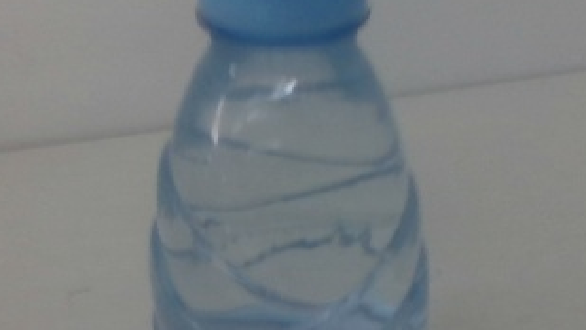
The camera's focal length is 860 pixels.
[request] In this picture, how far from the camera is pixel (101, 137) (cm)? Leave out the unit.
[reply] 43.5
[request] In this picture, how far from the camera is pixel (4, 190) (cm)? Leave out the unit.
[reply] 38.2
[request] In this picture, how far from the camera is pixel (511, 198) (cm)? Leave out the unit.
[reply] 38.3
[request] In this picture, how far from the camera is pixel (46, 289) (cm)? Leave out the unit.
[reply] 32.6
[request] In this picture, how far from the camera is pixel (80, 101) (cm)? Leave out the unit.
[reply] 42.0
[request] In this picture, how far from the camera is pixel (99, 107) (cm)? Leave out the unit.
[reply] 42.4
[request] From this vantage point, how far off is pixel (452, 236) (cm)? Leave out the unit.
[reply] 35.8
